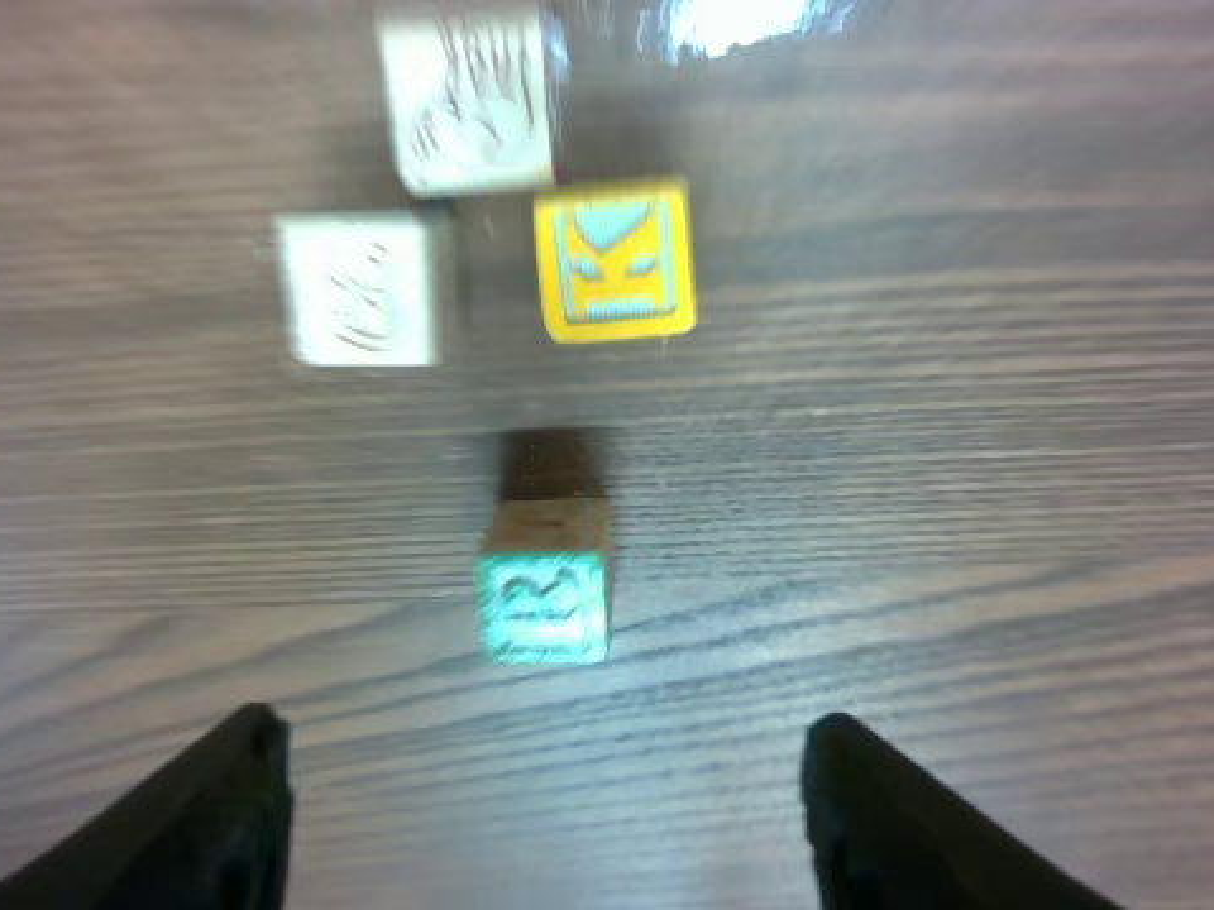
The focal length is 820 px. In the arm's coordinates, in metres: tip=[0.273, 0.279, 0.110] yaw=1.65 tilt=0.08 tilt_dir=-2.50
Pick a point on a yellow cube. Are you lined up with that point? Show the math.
Yellow cube: pixel (610, 228)
Spot straight below the gripper: (591, 420)
Gap right in the picture ≈ 0.003 m
Gap up in the picture ≈ 0.051 m
Picture right, in the arm's axes = (cos(yaw), sin(yaw)) = (cos(1.65), sin(1.65)) = (-0.079, 0.997)
Picture up, in the arm's axes = (-sin(yaw), cos(yaw)) = (-0.997, -0.079)
Move = gap right × picture right + gap up × picture up = 0.003 × (-0.079, 0.997) + 0.051 × (-0.997, -0.079) = (-0.051, -0.001) m
New position = tip + move = (0.273, 0.279) + (-0.051, -0.001) = (0.222, 0.278) m
Distance to move = √((-0.051)² + (-0.001)²) = 0.051 m
Lined up (within 0.02 m)? 0.051 ≥ 0.02, so no
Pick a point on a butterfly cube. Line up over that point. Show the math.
Butterfly cube: pixel (542, 559)
Spot straight below the gripper: (591, 420)
Gap right in the picture ≈ -0.011 m
Gap up in the picture ≈ -0.022 m
Picture right, in the arm's axes = (cos(yaw), sin(yaw)) = (cos(1.65), sin(1.65)) = (-0.079, 0.997)
Picture up, in the arm's axes = (-sin(yaw), cos(yaw)) = (-0.997, -0.079)
Move = gap right × picture right + gap up × picture up = -0.011 × (-0.079, 0.997) + (-0.022) × (-0.997, -0.079) = (0.023, -0.009) m
New position = tip + move = (0.273, 0.279) + (0.023, -0.009) = (0.296, 0.270) m
Distance to move = √(0.023² + (-0.009)²) = 0.025 m
Lined up before the move (within 0.02 m)? 0.025 ≥ 0.02, so no
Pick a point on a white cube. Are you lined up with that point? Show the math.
White cube: pixel (362, 256)
Spot straight below the gripper: (591, 420)
Gap right in the picture ≈ -0.048 m
Gap up in the picture ≈ 0.045 m
Picture right, in the arm's axes = (cos(yaw), sin(yaw)) = (cos(1.65), sin(1.65)) = (-0.079, 0.997)
Picture up, in the arm's axes = (-sin(yaw), cos(yaw)) = (-0.997, -0.079)
Move = gap right × picture right + gap up × picture up = -0.048 × (-0.079, 0.997) + 0.045 × (-0.997, -0.079) = (-0.041, -0.051) m
New position = tip + move = (0.273, 0.279) + (-0.041, -0.051) = (0.232, 0.228) m
Distance to move = √((-0.041)² + (-0.051)²) = 0.065 m
Lined up (within 0.02 m)? 0.065 ≥ 0.02, so no
